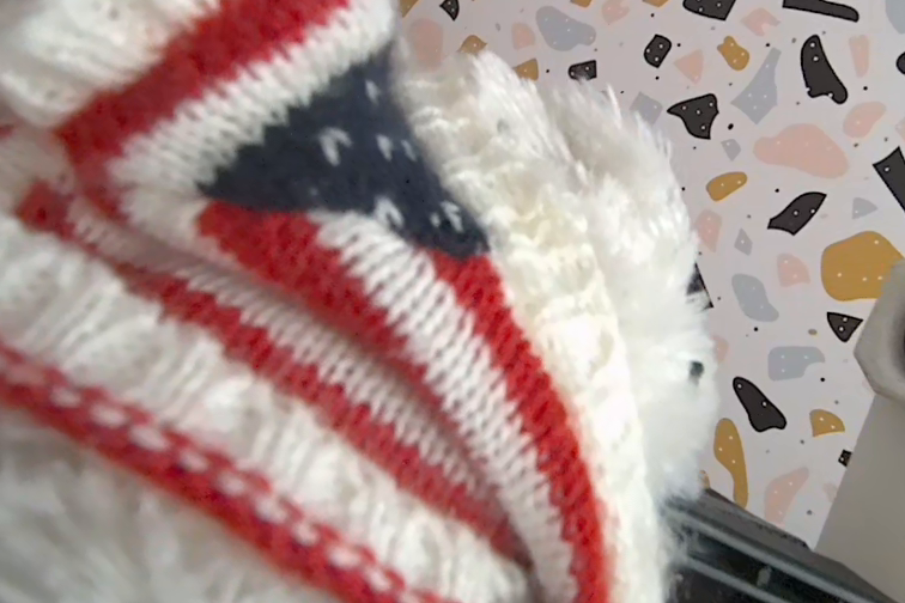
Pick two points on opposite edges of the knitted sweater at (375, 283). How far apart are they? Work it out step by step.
Physical span ≈ 6.5 cm
Edge pixels: (206, 514), (523, 83)
Apparent span = √((523 − 206)² + (514 − 83)²) = 535 px
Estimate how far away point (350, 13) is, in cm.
8.4
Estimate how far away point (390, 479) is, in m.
0.084
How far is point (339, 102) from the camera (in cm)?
8.5
